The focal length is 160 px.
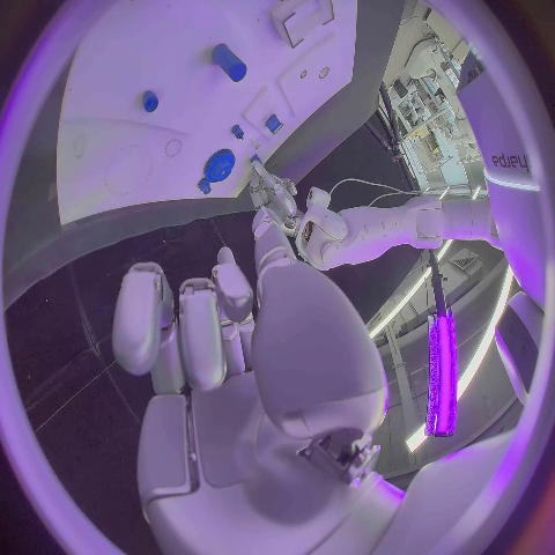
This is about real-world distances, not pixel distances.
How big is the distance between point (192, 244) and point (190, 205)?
1.877 feet

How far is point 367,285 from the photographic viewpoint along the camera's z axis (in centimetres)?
112.5

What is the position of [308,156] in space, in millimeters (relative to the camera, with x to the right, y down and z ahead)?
(134, -356, 504)

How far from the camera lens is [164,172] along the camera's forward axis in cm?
17.5

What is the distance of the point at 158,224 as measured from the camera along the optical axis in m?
0.257

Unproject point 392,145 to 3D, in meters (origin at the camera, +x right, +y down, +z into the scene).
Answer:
(0.578, -0.506, 0.510)

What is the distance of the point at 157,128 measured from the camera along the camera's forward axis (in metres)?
0.115

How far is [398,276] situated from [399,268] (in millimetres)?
59

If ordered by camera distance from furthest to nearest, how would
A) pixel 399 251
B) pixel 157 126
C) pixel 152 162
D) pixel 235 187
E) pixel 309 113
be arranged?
pixel 399 251
pixel 235 187
pixel 309 113
pixel 152 162
pixel 157 126

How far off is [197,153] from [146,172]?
8.0cm

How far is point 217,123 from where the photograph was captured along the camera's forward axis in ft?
0.561

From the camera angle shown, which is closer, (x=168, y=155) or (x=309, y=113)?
(x=168, y=155)

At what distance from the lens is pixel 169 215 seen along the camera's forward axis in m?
0.264

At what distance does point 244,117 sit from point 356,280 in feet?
3.899

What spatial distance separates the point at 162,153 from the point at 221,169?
0.360 ft

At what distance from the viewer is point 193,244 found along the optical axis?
803 mm

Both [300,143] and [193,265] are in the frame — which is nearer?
[300,143]

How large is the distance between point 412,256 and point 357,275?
64.8 cm

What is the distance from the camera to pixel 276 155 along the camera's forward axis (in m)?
0.367

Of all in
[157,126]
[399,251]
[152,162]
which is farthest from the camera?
[399,251]

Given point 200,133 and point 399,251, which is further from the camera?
point 399,251

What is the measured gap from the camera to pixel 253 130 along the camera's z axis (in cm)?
23.2

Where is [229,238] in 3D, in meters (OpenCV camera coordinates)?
(-0.285, -0.206, 1.018)
